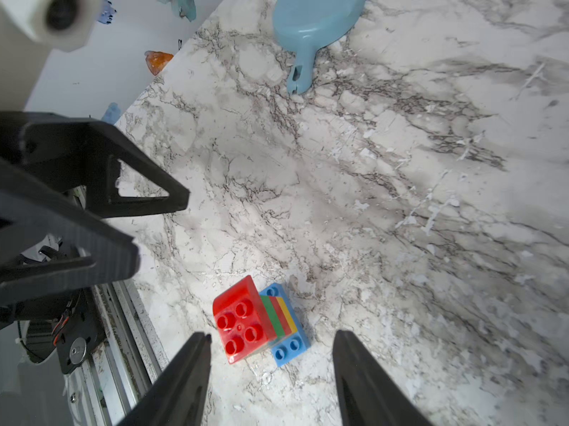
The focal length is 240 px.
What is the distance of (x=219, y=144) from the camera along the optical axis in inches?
13.88

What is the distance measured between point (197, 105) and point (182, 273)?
0.264 meters

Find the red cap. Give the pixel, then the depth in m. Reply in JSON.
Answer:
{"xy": [241, 319], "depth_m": 0.164}

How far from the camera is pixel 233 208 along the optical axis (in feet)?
1.014

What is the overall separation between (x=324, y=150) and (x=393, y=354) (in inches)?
8.12

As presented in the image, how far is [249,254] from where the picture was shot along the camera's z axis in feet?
0.927

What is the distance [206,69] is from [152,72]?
193mm

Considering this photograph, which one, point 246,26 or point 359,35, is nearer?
point 359,35

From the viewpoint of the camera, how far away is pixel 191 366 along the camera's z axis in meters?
0.078

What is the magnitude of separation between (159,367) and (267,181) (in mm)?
256

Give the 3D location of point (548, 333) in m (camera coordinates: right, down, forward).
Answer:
(0.193, 0.083, 0.193)

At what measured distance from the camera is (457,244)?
0.744 ft

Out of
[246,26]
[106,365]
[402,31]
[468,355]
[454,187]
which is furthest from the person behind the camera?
[246,26]

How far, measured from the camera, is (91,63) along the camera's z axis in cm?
43.8

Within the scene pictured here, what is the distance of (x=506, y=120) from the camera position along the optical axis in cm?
24.8

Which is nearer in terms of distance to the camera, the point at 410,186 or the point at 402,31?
the point at 410,186

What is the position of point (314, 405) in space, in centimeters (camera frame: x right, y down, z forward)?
(2.6, 16.1, 21.8)

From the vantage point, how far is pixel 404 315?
0.724ft
